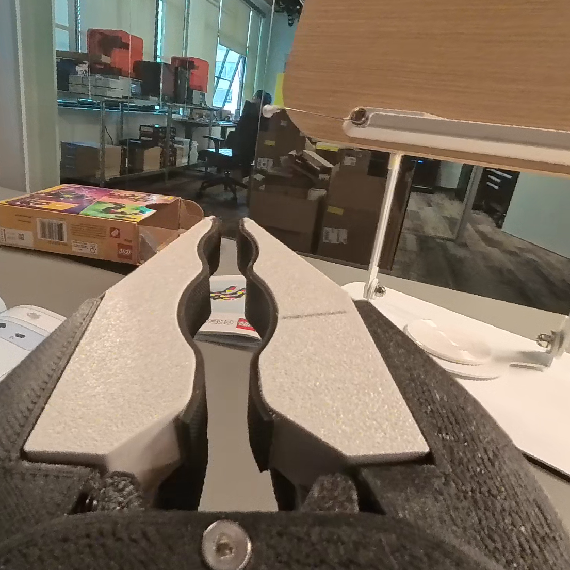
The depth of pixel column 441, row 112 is 29 cm.
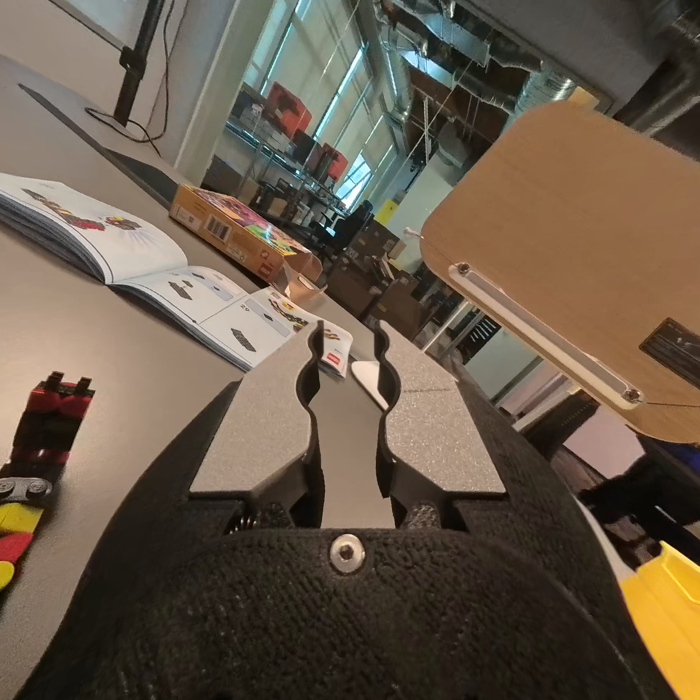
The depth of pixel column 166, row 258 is 28 cm.
